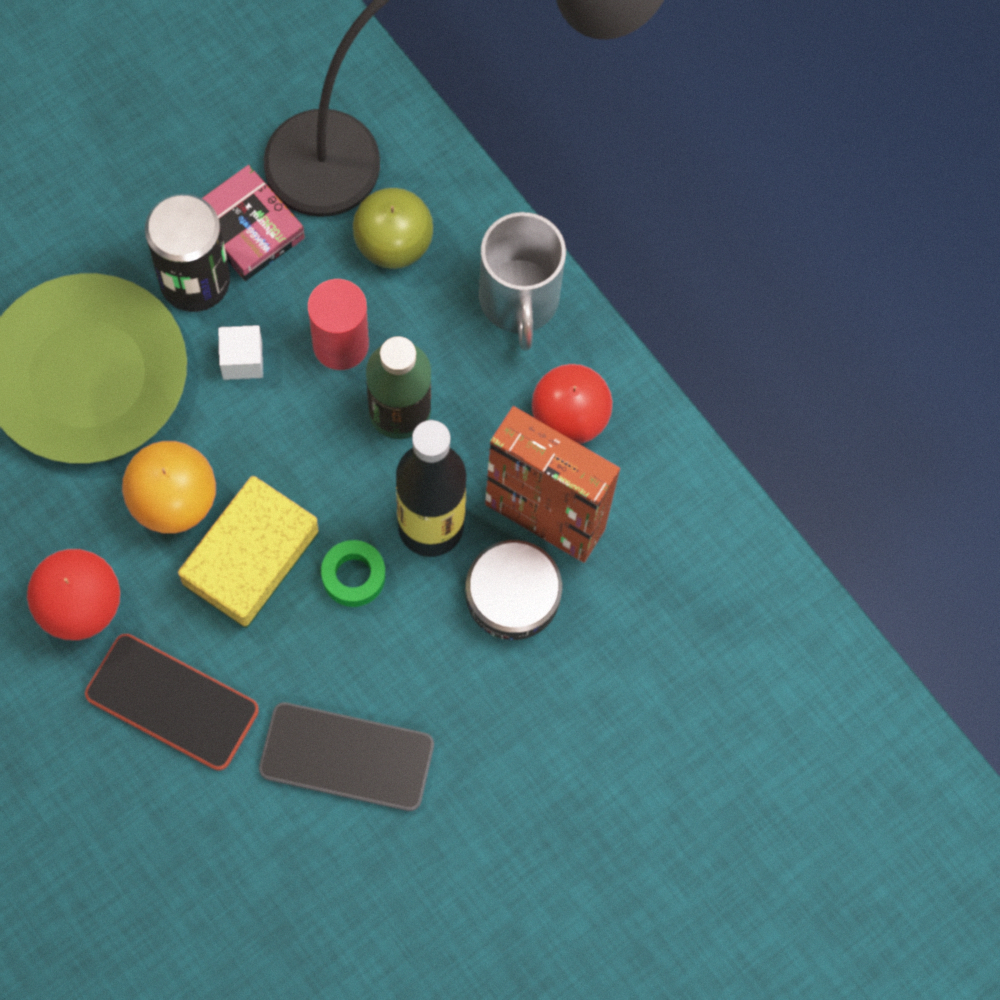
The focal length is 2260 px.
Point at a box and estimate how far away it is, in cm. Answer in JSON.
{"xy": [253, 223], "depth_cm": 210.3}
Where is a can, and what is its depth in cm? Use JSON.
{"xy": [188, 252], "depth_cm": 198.8}
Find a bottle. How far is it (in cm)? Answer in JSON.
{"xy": [398, 388], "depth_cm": 196.7}
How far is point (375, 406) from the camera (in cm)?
201.3
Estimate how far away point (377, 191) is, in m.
2.09
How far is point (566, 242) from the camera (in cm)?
280.1
